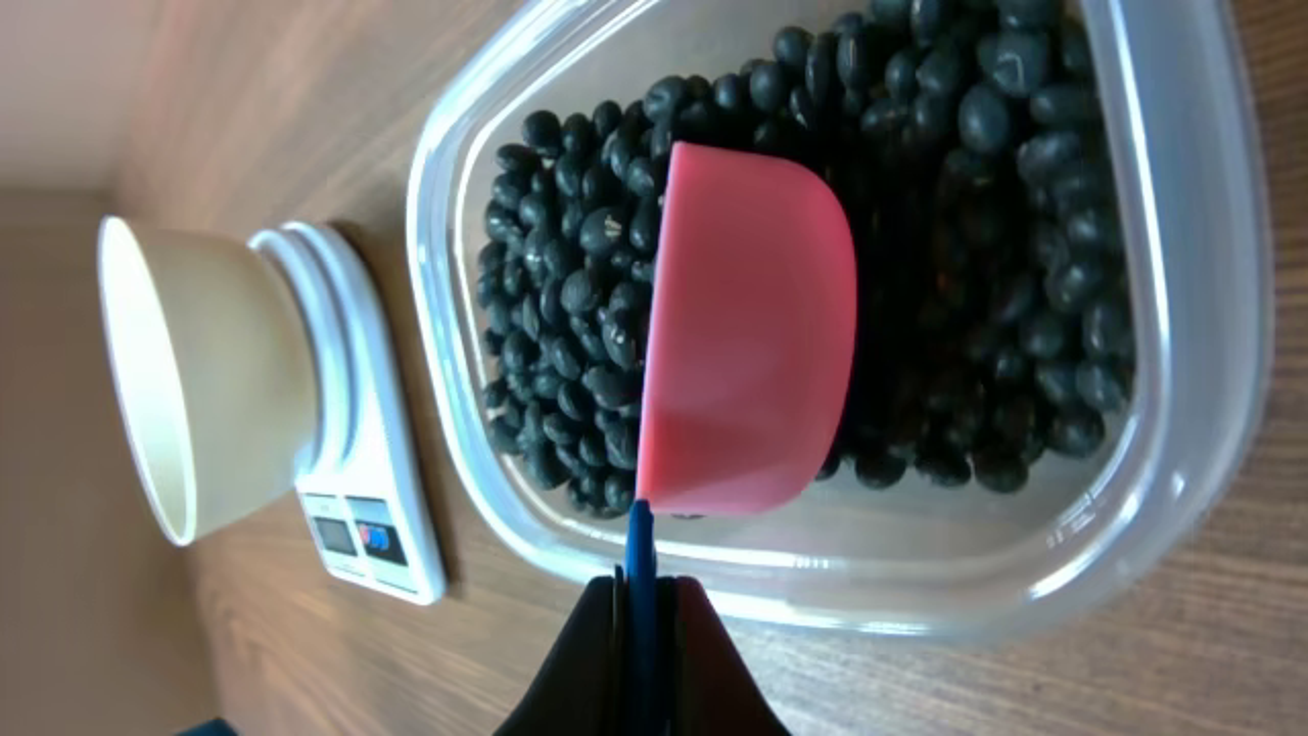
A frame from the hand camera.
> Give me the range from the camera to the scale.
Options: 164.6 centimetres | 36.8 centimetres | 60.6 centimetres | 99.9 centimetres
36.8 centimetres
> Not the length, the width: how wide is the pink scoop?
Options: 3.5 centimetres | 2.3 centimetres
3.5 centimetres
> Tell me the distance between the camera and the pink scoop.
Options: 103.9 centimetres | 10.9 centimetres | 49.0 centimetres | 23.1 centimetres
10.9 centimetres
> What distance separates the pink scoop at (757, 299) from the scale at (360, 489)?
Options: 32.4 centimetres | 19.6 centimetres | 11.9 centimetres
32.4 centimetres
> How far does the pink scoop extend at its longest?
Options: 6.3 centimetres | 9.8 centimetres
6.3 centimetres
